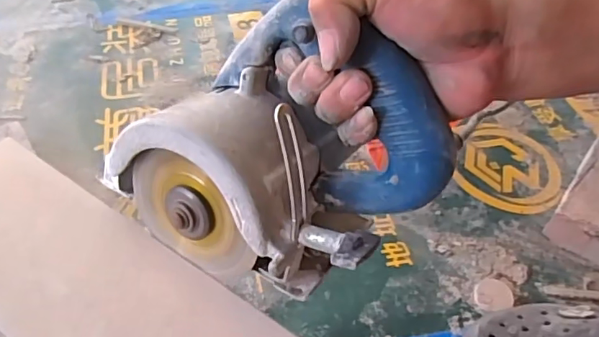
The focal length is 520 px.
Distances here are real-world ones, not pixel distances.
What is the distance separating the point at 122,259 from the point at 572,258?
1.831ft

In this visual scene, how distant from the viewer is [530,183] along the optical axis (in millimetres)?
739

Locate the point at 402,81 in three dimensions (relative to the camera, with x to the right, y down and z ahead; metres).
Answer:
(0.051, -0.045, 0.267)

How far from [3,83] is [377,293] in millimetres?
664

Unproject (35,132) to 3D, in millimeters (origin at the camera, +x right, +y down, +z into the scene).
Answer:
(-394, -54, 732)

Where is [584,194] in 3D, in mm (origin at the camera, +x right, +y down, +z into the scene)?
(342, 30, 663)

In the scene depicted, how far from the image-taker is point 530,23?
0.257m

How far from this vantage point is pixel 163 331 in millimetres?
294

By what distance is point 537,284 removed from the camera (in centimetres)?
63.2

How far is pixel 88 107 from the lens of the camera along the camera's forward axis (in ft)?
2.524

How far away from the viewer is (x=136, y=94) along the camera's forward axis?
2.633 ft

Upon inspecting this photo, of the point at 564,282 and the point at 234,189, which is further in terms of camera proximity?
the point at 564,282

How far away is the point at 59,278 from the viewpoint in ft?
1.025

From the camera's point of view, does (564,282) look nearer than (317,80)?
No

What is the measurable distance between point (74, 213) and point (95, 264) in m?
0.047

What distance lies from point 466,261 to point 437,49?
17.20 inches

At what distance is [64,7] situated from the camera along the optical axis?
945 mm

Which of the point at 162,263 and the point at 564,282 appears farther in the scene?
the point at 564,282

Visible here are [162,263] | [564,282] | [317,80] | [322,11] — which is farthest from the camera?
[564,282]

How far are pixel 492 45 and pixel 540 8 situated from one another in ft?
0.093

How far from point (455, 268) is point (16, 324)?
488 mm

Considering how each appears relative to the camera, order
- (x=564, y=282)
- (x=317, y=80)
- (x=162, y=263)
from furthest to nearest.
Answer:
(x=564, y=282), (x=162, y=263), (x=317, y=80)

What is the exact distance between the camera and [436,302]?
602mm
